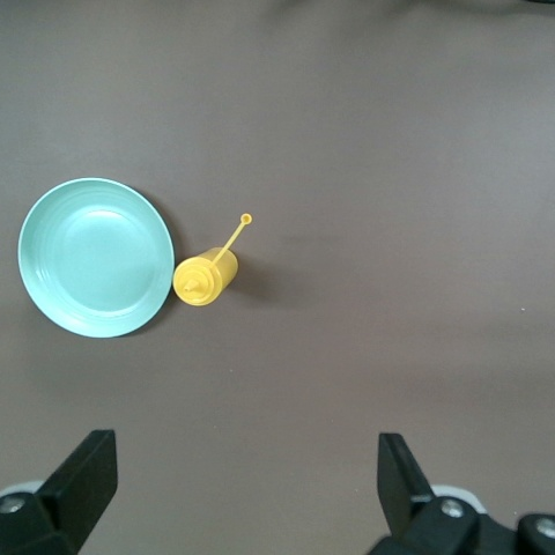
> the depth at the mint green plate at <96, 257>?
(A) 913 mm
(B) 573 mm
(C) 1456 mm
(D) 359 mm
(B)
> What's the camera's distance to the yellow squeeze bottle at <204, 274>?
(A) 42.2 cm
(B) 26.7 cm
(A)
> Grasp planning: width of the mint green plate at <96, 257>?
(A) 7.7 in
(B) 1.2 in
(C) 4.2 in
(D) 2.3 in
(A)
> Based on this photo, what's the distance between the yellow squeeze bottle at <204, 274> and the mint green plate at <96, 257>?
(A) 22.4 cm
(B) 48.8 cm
(A)
